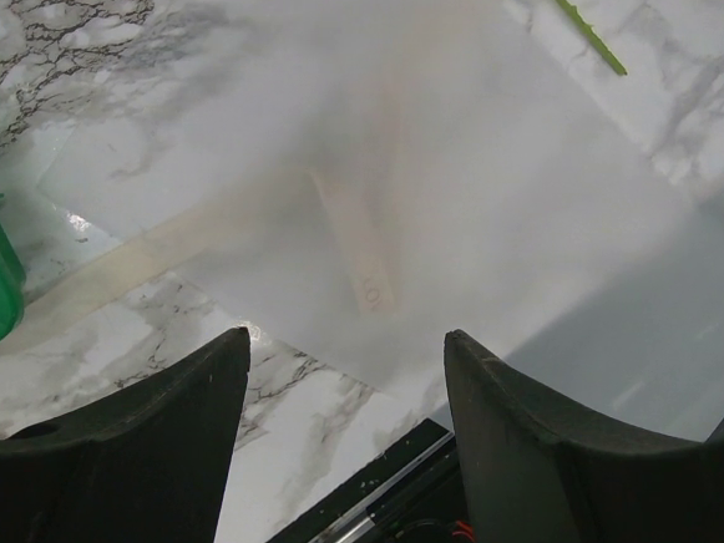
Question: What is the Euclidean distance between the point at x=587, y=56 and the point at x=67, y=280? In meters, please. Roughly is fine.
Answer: 0.36

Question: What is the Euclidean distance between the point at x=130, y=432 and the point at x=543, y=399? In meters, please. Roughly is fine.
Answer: 0.07

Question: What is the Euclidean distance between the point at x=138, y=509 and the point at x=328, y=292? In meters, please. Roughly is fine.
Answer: 0.24

